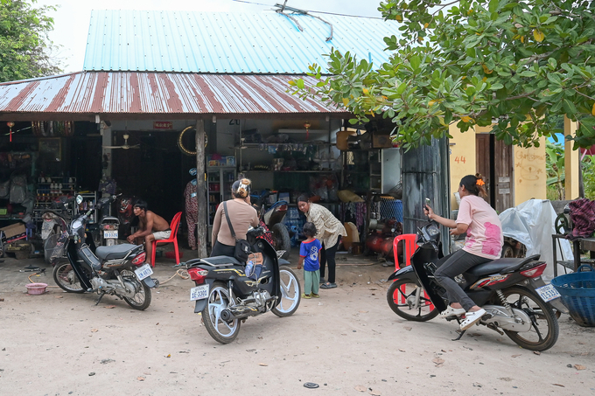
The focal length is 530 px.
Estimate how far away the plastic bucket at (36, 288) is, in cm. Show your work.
Endpoints: (25, 285), (47, 285)
Actual size ≈ 29.4 cm
Apparent size = 47 - 25 = 22 px
Distance from the camera = focal length · actual size / apparent size = 530 · 29.4 / 22 = 708.3 cm
